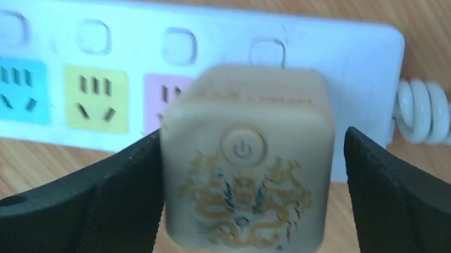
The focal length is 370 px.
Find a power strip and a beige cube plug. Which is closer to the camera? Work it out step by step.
Power strip: at (54, 67), depth ≈ 17.9 cm
Beige cube plug: at (247, 124), depth ≈ 11.3 cm
Compare the depths: 11.3 < 17.9
Answer: beige cube plug
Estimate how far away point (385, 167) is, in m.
0.098
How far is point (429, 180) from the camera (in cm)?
9.0
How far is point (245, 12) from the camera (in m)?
0.167
